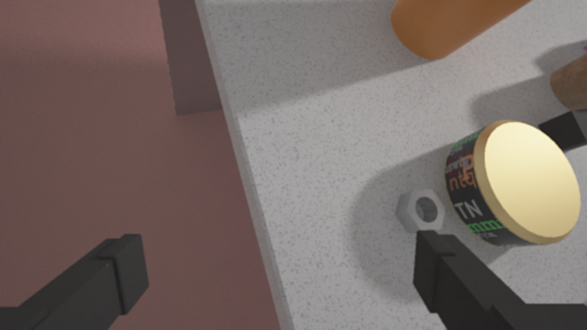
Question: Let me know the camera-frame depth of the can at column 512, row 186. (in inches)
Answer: 7.5

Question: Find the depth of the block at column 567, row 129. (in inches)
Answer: 9.8

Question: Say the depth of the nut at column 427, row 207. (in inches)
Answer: 8.0

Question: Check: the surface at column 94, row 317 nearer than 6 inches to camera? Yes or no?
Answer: Yes

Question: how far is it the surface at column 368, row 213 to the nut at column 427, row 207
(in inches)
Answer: 1.7

